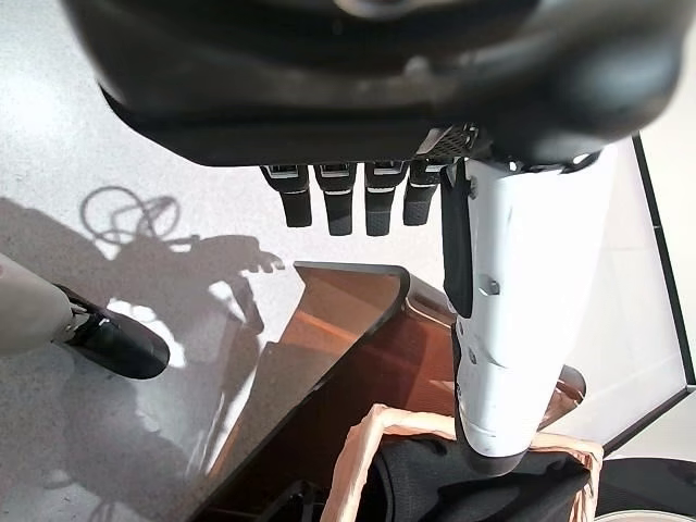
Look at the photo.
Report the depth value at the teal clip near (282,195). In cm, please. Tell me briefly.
I can't see the teal clip here.

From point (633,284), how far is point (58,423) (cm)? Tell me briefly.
Going straight from point (633,284) to point (58,423) covers 159.0 centimeters.

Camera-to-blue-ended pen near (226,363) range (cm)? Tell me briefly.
This photo doesn't show any blue-ended pen.

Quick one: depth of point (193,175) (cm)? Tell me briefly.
The depth at point (193,175) is 54.9 centimeters.

